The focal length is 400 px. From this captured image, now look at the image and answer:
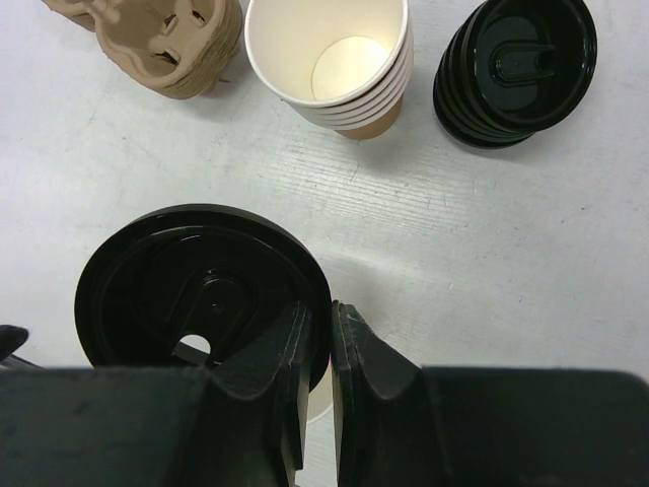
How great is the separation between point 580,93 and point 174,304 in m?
0.270

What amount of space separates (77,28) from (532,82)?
45.2 centimetres

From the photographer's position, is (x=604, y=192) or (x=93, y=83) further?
(x=93, y=83)

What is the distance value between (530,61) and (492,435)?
29.7 centimetres

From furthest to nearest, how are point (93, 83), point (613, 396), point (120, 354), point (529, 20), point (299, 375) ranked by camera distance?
point (93, 83)
point (529, 20)
point (120, 354)
point (299, 375)
point (613, 396)

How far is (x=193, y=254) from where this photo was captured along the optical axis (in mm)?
148

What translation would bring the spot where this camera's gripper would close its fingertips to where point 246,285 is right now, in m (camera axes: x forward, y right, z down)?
(0.008, -0.027, -0.002)

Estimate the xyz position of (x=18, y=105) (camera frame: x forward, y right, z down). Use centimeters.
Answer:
(44.6, -34.3, -15.5)

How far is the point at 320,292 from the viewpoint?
5.46 inches

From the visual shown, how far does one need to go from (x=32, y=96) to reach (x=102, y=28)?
181 mm

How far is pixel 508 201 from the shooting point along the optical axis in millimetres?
317

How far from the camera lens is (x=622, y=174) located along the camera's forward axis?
0.297 m

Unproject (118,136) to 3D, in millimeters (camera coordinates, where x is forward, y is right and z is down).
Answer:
(412, -213, -110)

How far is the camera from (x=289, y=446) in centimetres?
7.7

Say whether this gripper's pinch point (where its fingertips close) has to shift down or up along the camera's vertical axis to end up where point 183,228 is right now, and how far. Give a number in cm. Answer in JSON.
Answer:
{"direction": "up", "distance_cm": 2.3}

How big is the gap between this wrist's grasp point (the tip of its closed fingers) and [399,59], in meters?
0.137

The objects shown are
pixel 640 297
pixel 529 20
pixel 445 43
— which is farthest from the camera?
pixel 445 43

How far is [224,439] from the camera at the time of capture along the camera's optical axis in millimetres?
42

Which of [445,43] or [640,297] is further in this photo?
[445,43]

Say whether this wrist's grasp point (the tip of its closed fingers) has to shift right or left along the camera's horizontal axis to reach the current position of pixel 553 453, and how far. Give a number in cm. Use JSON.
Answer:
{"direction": "right", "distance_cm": 1.9}

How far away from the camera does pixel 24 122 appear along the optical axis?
0.444m

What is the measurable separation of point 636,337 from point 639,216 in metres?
0.090

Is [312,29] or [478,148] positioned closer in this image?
[312,29]

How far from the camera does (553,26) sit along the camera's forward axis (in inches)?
9.97

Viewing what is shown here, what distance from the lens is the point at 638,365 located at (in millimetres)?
295

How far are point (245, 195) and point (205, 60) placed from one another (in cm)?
11.9

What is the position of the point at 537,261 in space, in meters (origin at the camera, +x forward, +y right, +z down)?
(0.312, 0.170, 0.015)
